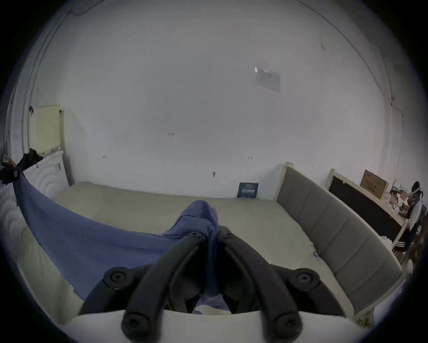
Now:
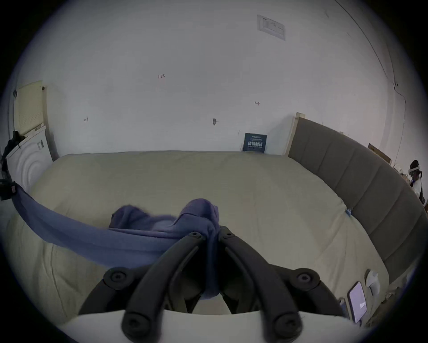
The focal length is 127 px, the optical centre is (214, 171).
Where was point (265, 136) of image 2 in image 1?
[257, 184]
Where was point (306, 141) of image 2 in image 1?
[291, 189]
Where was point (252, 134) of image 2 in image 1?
[245, 183]
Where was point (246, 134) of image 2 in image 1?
[240, 183]
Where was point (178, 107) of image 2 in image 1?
[184, 162]
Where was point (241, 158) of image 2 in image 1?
[234, 205]
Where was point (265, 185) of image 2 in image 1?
[248, 231]
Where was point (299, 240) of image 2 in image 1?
hidden
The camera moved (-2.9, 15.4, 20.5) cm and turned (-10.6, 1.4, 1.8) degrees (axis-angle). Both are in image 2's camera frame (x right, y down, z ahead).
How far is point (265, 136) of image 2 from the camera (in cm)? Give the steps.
In image 1: (257, 184)
Lens distortion: too large to triangulate
Estimated depth ~ 85.7 cm
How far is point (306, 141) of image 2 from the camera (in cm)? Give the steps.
In image 1: (291, 189)
Lens distortion: too large to triangulate
Estimated depth ~ 65.9 cm
